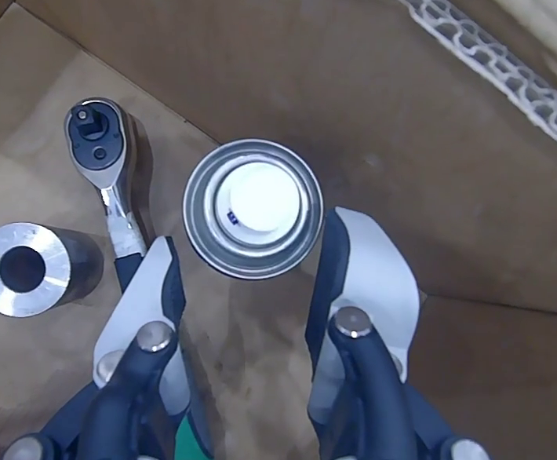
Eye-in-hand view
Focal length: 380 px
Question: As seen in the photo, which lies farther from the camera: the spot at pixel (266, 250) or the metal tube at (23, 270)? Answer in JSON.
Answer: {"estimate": "metal tube at (23, 270)"}

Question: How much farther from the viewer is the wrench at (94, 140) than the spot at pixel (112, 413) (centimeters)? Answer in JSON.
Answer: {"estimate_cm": 10.8}

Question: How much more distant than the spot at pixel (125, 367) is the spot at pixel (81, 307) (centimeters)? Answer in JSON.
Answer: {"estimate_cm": 11.9}

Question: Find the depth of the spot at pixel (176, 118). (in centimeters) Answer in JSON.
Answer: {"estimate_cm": 20.8}

